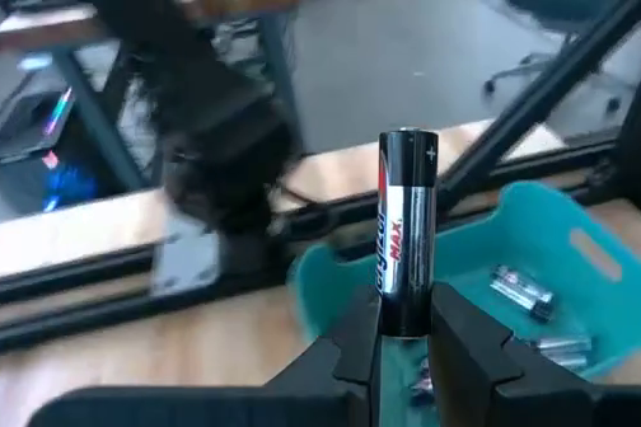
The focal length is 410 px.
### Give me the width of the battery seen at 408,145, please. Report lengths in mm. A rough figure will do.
14 mm

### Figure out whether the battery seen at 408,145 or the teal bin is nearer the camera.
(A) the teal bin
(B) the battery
B

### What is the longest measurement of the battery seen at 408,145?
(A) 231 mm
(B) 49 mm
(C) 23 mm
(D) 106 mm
B

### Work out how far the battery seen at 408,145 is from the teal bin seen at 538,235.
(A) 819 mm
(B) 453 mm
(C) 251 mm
C

